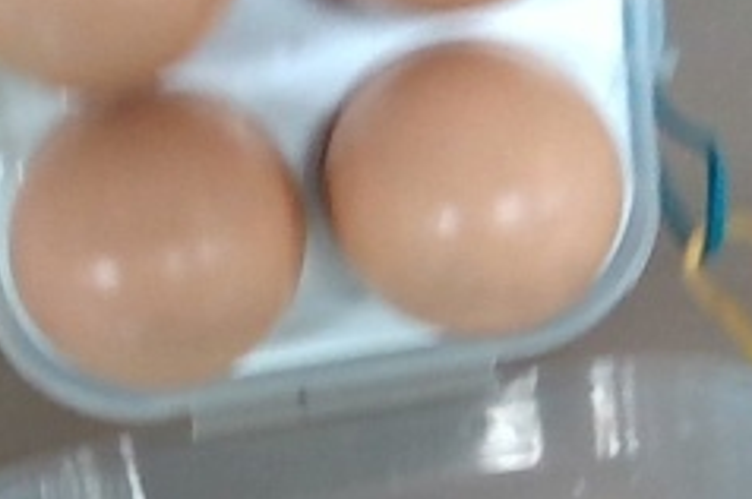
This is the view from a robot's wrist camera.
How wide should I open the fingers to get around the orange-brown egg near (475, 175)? About 3.9 centimetres.
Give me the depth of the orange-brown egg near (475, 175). About 15.9 centimetres.
